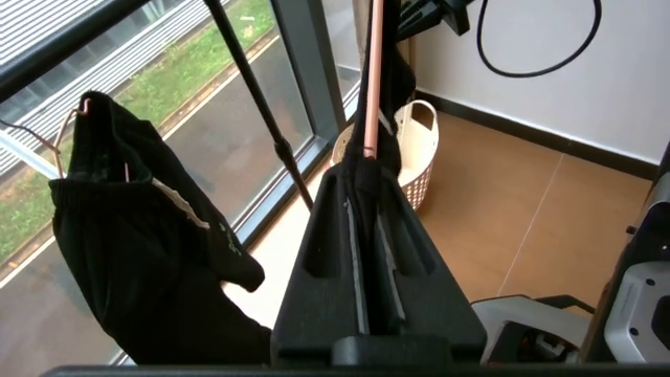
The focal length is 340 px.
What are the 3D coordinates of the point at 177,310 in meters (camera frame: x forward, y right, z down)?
(0.453, -0.205, 0.165)

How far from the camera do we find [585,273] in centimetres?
120.5

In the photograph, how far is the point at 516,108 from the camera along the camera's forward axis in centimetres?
148.2

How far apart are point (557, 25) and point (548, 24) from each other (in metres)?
0.03

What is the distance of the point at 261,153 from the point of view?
1.57 metres

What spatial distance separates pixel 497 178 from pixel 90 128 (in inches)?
58.26

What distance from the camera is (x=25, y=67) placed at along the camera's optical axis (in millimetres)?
412

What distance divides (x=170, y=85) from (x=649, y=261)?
1.20 m

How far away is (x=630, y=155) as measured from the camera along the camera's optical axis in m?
1.32

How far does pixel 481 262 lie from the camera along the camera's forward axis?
51.51 inches

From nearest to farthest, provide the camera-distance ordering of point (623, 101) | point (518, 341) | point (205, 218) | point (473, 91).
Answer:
point (205, 218) < point (518, 341) < point (623, 101) < point (473, 91)

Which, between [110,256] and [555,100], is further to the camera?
[555,100]

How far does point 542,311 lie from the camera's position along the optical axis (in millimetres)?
952

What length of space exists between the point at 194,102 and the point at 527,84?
1293mm

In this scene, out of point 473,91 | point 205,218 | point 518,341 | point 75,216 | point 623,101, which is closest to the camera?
point 75,216

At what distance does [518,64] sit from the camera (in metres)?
1.33

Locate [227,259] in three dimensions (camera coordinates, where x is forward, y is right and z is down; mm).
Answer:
(729, -220, 153)

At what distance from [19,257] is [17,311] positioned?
0.18 meters

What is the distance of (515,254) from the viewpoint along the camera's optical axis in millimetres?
1296

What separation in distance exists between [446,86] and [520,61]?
36.6 cm

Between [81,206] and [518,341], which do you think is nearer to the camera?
[81,206]

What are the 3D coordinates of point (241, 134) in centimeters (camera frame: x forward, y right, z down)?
(141.7, -37.0, -22.2)

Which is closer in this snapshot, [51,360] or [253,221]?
[51,360]
